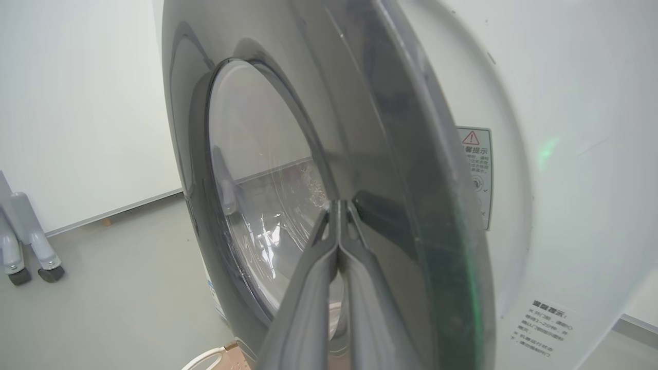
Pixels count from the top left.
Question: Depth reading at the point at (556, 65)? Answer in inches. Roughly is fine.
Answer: 4 inches.

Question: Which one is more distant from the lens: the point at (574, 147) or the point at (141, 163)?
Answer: The point at (141, 163).

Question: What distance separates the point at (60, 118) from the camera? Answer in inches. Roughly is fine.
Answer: 26 inches.

